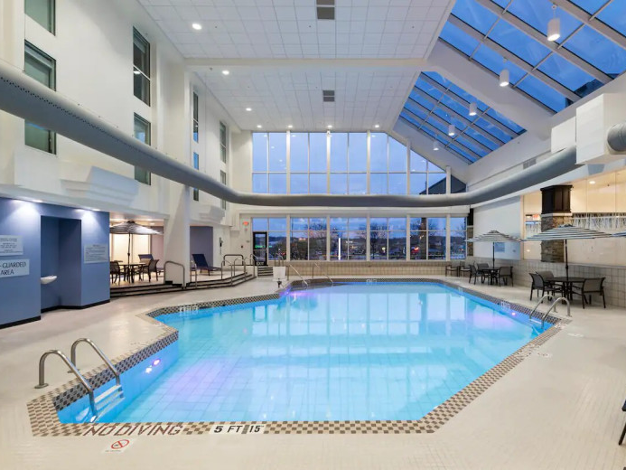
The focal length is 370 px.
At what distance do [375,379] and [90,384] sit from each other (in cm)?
323

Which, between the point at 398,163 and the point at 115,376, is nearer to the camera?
the point at 115,376

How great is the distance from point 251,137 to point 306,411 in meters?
15.7

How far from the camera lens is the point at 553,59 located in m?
8.13

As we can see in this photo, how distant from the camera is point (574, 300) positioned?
350 inches

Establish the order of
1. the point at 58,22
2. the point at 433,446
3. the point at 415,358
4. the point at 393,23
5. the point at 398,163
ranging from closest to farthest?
the point at 433,446 → the point at 415,358 → the point at 58,22 → the point at 393,23 → the point at 398,163

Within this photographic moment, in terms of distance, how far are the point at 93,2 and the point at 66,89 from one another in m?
2.13

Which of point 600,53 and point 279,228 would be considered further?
point 279,228

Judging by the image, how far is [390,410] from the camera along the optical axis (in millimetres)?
3841

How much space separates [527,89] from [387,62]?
3957 millimetres

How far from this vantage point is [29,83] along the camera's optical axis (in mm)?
4374

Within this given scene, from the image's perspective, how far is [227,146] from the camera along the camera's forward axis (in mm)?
16516

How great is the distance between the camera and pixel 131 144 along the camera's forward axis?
21.4ft

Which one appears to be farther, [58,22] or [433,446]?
[58,22]

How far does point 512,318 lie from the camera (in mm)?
8139

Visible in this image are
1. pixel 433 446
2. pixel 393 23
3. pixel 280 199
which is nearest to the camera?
pixel 433 446

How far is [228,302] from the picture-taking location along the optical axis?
930 cm

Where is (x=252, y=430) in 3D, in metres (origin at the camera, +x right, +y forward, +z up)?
(-0.46, 2.85, -1.51)

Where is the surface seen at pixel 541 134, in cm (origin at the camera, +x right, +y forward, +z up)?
(650, 1011, 286)

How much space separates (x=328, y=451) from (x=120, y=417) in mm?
2385

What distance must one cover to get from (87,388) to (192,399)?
1030mm

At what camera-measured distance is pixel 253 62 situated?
34.9 feet

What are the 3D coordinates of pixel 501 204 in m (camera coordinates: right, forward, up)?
(7.21, 13.63, 1.15)
